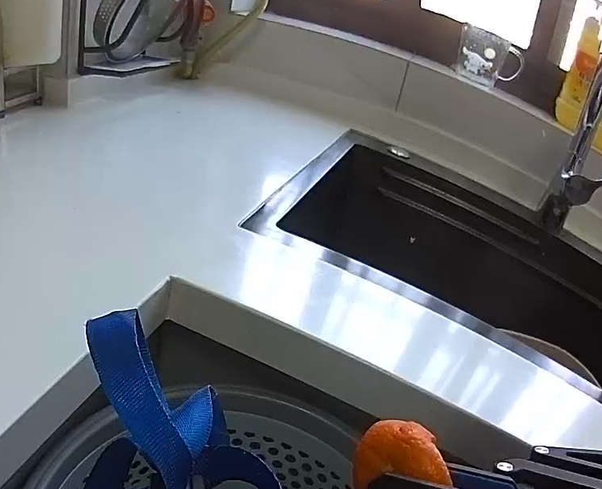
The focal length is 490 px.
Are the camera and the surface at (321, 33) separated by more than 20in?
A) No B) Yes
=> B
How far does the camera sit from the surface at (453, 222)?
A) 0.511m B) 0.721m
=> B
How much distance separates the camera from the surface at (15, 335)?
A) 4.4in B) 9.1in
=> B
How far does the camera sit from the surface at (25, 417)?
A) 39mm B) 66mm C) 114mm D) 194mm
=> D
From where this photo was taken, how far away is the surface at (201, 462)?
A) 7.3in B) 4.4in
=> B
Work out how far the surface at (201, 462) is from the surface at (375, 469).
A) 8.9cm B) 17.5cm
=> A
